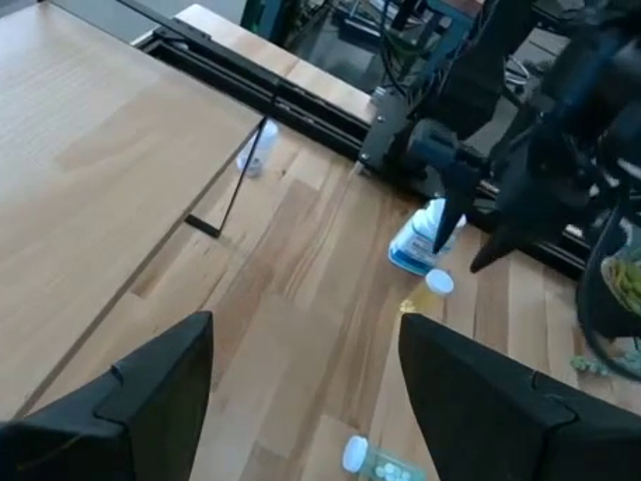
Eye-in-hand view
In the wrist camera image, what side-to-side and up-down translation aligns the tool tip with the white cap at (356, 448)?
5.5 centimetres right, 21.1 centimetres down

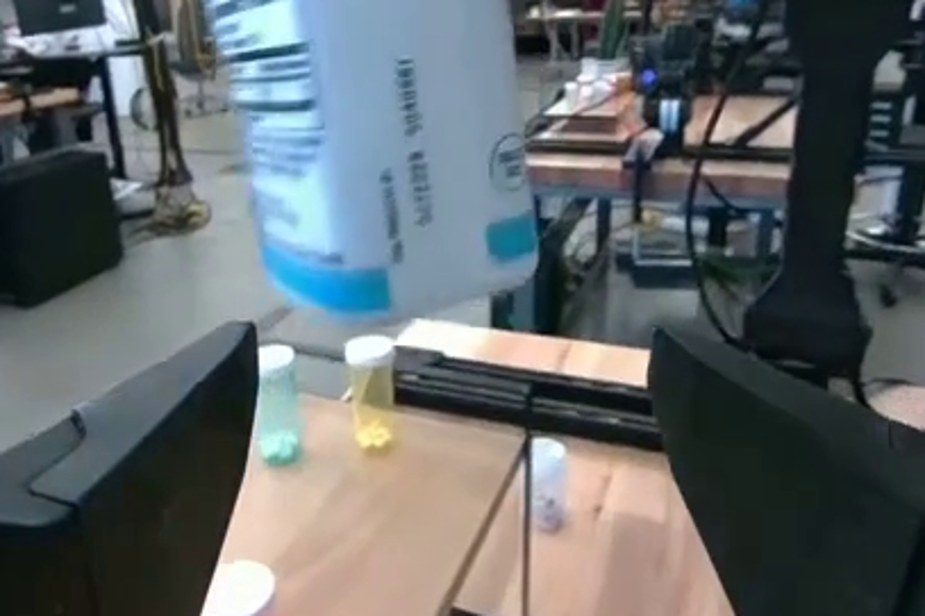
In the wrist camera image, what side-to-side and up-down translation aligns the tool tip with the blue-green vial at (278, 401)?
7.9 centimetres left, 16.9 centimetres down

